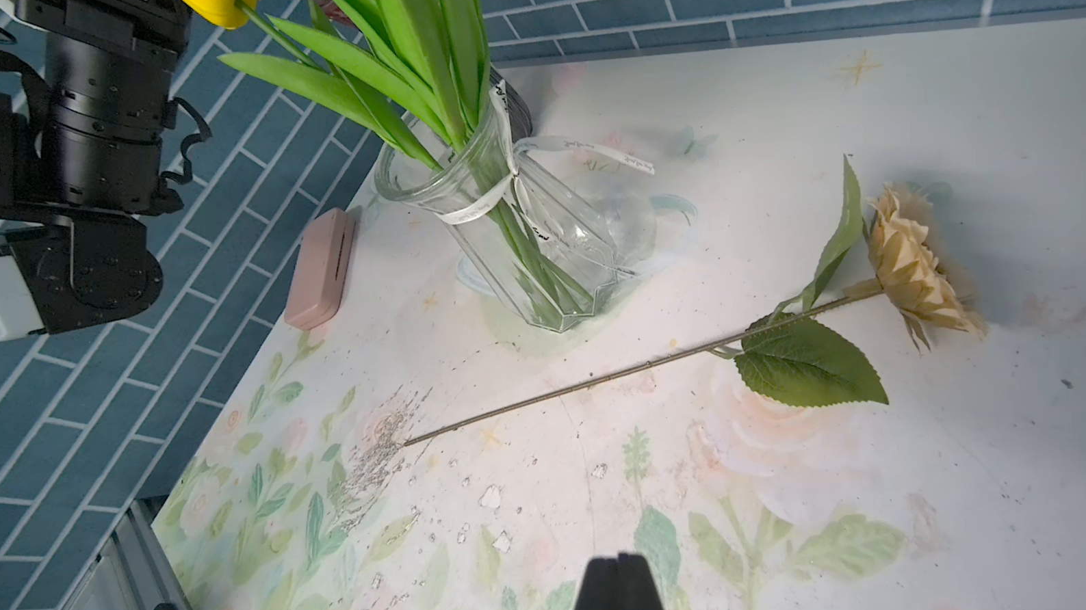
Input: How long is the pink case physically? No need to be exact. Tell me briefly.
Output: The object referred to as the pink case is roughly 165mm long.
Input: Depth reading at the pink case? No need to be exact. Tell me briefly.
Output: Measured from the camera, the pink case is 594mm away.
